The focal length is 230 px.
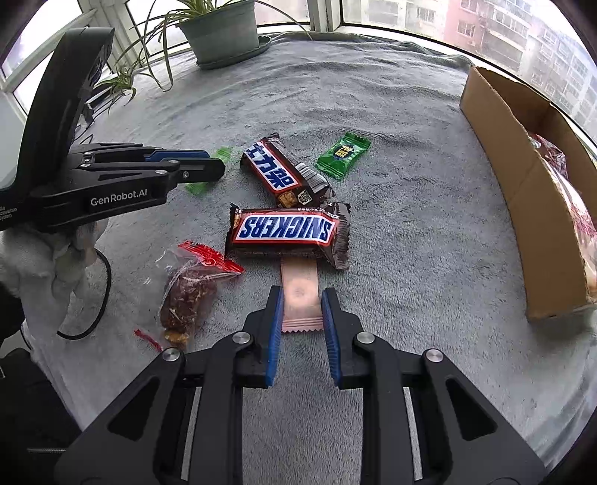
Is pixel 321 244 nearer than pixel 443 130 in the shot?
Yes

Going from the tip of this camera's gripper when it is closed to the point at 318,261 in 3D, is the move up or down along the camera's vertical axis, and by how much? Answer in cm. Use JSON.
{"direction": "up", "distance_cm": 2.1}

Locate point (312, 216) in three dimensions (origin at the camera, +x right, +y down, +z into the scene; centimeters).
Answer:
(0.7, -1.1, 12.8)

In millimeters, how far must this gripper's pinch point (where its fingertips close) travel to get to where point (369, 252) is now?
50

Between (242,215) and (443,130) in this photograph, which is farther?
(443,130)

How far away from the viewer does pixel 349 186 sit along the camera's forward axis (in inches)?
6.25

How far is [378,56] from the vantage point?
268 millimetres

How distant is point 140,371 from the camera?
114mm

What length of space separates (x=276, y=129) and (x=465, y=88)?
22.2 centimetres

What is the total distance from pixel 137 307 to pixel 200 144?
163 mm

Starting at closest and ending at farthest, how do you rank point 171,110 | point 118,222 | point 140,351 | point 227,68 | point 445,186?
point 140,351
point 445,186
point 118,222
point 171,110
point 227,68

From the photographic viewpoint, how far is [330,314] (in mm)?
93

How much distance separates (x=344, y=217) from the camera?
139 mm

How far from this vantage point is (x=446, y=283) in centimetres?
12.0

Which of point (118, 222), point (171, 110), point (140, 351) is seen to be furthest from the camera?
point (171, 110)

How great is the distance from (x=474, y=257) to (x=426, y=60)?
35.7cm

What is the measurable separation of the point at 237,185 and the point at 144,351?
146 millimetres

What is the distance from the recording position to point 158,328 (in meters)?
0.13

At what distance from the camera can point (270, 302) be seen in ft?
0.33

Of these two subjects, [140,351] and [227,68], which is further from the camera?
[227,68]

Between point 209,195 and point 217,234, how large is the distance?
39 millimetres

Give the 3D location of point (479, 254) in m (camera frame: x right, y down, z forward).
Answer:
(0.126, 0.013, 0.124)

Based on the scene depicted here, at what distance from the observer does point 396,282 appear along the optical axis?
126 mm

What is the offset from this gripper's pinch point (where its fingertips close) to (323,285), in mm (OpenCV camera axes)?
(13, -8, 1)

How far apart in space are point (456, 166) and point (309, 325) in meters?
0.17

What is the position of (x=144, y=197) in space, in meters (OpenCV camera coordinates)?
(-0.078, -0.019, 0.096)

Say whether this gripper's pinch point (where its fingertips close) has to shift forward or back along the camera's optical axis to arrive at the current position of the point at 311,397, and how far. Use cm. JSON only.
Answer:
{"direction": "back", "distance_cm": 2.6}
